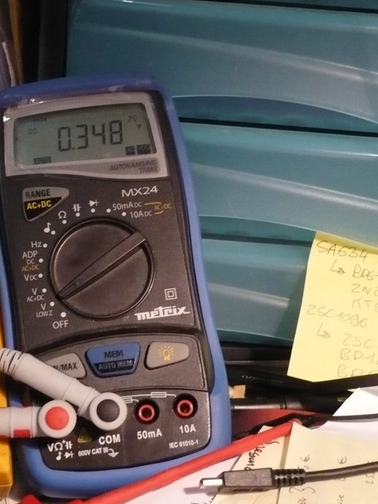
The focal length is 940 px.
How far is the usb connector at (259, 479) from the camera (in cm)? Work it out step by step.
Edge pixels: (199, 484), (305, 476)
True size ≈ 4.2 cm
Size in the image = sqrt((305 - 199)^2 + (484 - 476)^2) = 106 px
Distance from the camera = focal length * true size / size in the image = 940 * 4.2 / 106 = 37.2 cm
